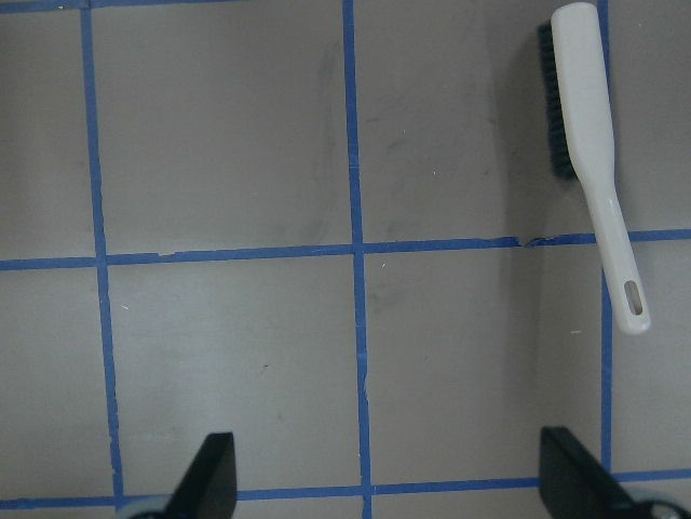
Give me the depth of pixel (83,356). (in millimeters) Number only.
486
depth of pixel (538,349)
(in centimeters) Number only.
48.5
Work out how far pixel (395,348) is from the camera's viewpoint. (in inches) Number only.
19.1
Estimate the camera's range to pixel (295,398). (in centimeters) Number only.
48.9
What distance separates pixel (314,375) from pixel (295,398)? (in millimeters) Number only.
29
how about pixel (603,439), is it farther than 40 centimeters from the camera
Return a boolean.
true
